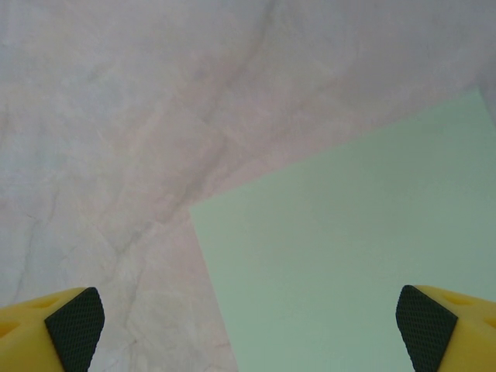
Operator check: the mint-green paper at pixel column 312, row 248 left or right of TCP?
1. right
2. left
1.
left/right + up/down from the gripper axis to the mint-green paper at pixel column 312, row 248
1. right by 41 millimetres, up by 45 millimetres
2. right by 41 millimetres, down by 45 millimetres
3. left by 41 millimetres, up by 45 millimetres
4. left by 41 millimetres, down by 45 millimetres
2.
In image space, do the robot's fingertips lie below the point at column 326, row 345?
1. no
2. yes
1.
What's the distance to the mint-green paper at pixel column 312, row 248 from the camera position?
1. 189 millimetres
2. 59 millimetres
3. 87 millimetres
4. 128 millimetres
1.
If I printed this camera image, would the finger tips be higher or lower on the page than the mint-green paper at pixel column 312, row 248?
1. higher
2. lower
2.
